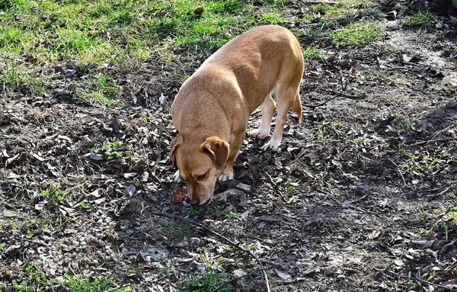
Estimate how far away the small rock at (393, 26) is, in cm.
905.5
